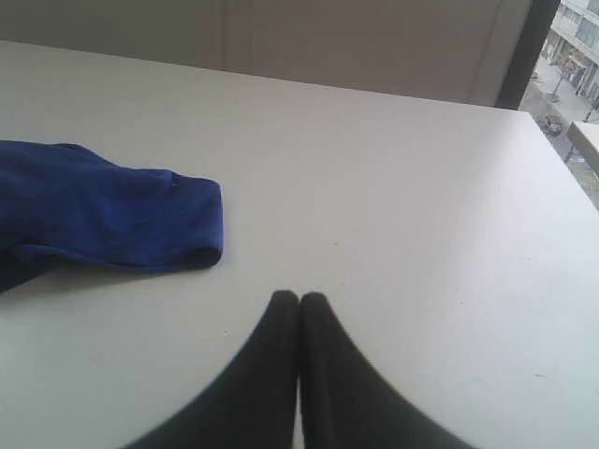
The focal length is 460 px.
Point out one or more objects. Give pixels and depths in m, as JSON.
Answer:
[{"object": "blue towel", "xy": [113, 220], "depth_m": 0.389}]

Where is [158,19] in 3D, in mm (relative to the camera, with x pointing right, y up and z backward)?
(-322, 432, -1074)

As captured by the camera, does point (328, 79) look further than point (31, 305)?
Yes

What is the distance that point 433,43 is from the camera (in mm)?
1071

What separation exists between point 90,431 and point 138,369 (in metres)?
0.042

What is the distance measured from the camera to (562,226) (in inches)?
17.78

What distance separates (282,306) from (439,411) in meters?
0.218

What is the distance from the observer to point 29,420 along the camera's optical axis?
25.2 centimetres

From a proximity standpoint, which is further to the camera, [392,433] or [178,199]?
[178,199]

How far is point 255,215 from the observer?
1.389 feet

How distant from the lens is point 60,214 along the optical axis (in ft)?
1.218

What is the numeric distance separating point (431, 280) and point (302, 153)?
222 mm

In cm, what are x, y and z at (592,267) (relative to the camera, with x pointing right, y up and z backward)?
(25.6, -5.3, -40.5)

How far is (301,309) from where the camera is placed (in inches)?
4.13

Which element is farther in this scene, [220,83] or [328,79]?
[328,79]

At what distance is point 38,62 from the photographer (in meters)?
0.694

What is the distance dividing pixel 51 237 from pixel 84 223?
0.099ft

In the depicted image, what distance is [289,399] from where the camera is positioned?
74mm
